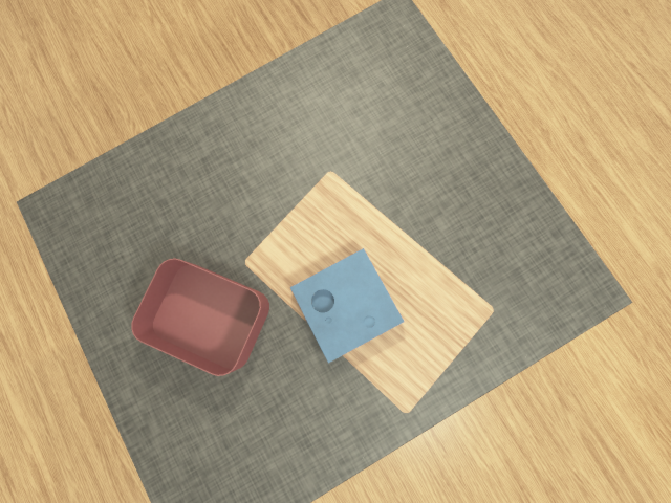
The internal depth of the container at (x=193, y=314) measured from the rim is 6.7cm.
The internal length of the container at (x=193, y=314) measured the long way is 18.8cm.
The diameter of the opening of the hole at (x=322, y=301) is 4.0cm.
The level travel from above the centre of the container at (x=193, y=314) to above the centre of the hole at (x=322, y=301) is 20.8cm.
